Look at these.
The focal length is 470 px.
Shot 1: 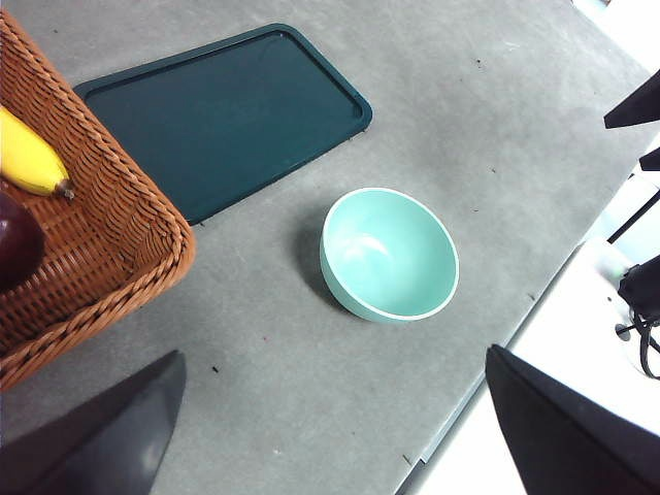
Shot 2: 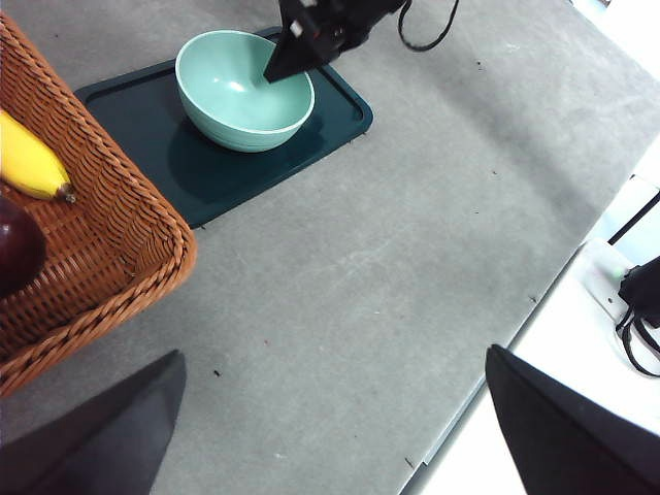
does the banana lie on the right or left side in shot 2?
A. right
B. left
B.
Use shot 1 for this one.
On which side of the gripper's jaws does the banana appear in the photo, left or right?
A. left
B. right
A.
